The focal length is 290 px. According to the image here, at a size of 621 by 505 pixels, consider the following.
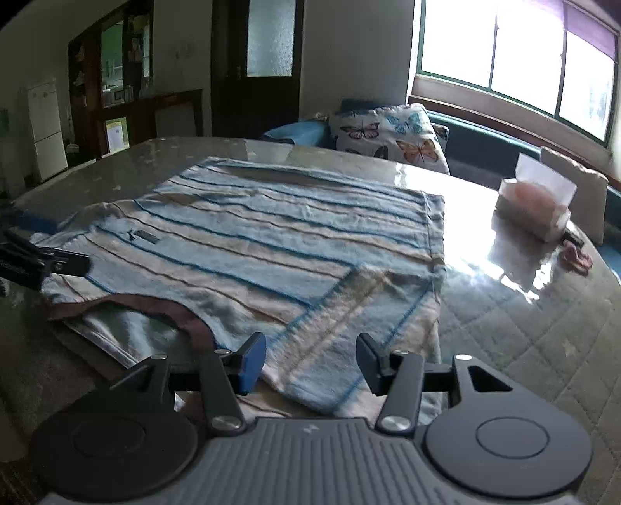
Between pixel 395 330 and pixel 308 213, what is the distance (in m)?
0.202

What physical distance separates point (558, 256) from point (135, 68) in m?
3.923

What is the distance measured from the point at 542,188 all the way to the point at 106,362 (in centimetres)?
60.0

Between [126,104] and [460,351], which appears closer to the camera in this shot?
[460,351]

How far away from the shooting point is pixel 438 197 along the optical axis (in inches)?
16.09

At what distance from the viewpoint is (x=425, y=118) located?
1.437 m

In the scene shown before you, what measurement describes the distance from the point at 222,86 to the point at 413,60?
1.647 meters

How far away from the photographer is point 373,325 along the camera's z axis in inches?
7.96

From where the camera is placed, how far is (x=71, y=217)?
1.027 ft

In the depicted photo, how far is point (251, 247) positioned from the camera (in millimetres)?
286

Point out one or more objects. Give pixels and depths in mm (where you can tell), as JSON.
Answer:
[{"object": "bright window", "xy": [512, 58]}, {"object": "butterfly cushion", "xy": [391, 136], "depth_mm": 1415}, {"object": "brown collar", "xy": [162, 307], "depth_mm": 204}, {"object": "pink tissue box", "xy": [535, 210], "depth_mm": 350}, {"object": "table", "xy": [524, 318], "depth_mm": 219}]

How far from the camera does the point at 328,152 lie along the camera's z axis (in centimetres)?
60.1

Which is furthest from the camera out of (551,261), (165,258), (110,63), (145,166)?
(110,63)

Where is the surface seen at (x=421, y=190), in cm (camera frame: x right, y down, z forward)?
(17.7, -12.4, 42.7)

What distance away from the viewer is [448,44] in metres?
1.736

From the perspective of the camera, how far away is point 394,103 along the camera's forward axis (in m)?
1.690

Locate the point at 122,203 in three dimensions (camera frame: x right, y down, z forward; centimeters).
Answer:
(-25.7, -9.0, 32.8)

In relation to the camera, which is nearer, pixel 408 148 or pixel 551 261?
pixel 551 261
